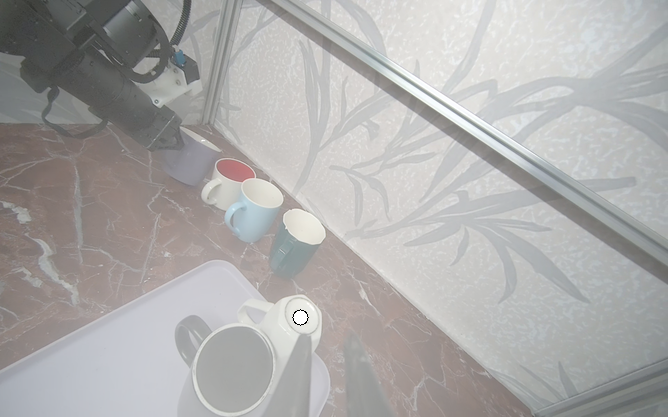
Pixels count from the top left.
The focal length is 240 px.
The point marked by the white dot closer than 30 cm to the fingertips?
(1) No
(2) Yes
2
